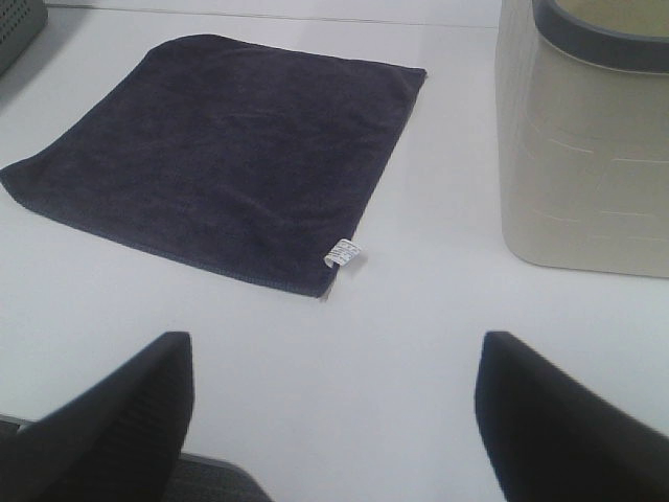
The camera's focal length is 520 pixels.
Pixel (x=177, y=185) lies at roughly 50.3 cm from the camera.
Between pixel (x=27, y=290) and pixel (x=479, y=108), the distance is 46.0 cm.
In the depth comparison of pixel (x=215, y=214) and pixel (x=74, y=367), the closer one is pixel (x=74, y=367).
